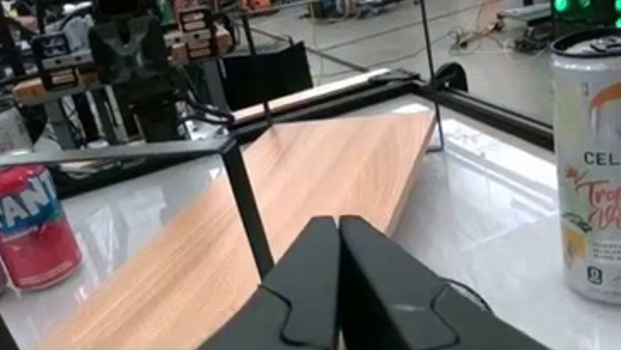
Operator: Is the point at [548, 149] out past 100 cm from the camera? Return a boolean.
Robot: false
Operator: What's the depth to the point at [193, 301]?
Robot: 34.5 cm
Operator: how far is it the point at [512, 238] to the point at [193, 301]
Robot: 24.2 cm
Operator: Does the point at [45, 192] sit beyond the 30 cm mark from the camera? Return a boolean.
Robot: true
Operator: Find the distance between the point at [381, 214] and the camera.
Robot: 40.1 cm
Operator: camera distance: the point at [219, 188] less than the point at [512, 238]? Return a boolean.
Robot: false
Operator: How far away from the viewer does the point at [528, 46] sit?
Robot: 378.9 cm
